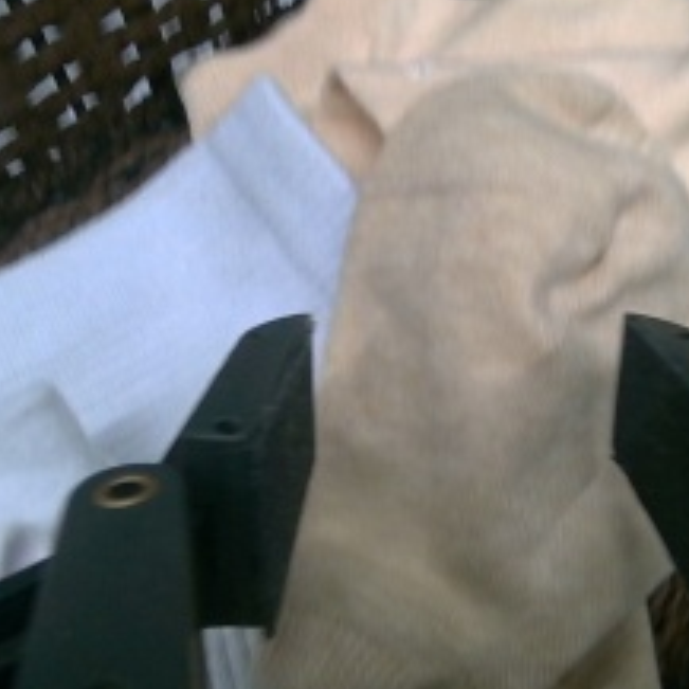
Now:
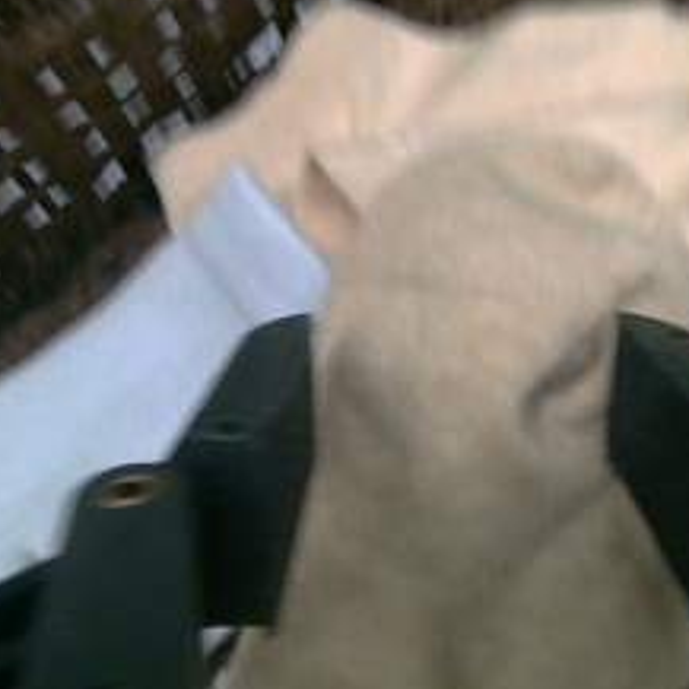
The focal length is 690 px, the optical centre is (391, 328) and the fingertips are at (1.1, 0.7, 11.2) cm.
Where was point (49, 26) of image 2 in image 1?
out of view
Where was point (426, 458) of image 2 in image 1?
[445, 337]
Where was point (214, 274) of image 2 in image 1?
[233, 173]
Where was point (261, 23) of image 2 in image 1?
out of view
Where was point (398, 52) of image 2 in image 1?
[417, 0]
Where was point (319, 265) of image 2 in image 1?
[336, 169]
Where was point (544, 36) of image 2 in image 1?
out of view
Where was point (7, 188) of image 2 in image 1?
[46, 85]
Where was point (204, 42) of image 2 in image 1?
out of view
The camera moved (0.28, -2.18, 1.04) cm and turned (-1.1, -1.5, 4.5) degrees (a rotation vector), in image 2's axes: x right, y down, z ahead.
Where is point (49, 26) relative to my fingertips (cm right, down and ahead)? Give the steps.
Same point in image 1: out of view, so can't triangulate
Depth by eye ≈ 12.3 cm
Right of the camera = (x - centre x) * depth / focal length = (49 - 391) * 12.3 / 690 = -6.1 cm
Down from the camera = (y - centre y) * depth / focal length = (26 - 328) * 12.3 / 690 = -5.4 cm
From the fingertips = (right, down, depth) - fingertips = (-6.1, -5.4, 12.3) - (1.1, 0.7, 11.2) = (-7.2, -6.1, 1.1) cm
Is that point where the fingertips would close? no
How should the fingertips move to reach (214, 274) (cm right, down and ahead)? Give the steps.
Same point in image 1: (233, 173)
Lens distortion: small
Without the rotation = (233, 173) rotated by (1.1, 1.5, -4.5) degrees = (239, 172)
Disparity in y = 172 - 274 = -102 px
Pixels from centre = 172 - 328 = -156 px
Depth = (focal length * move down - pixels from centre * move ahead) / disparity = (690 * (-2.18) - (-156) * 1.04) / (-102) = (-1504.2 - (-162.24)) / (-102) = -1341.96 / (-102) = 13.2 cm
Right of the camera = (x - centre x) * depth / focal length = (214 - 391) * 13.2 / 690 = -3.4 cm
Down from the camera = (y - centre y) * depth / focal length = (274 - 328) * 13.2 / 690 = -1.0 cm
From the fingertips = (right, down, depth) - fingertips = (-3.4, -1.0, 13.2) - (1.1, 0.7, 11.2) = (-4.5, -1.7, 2.0) cm
Is that point where the fingertips would close? no
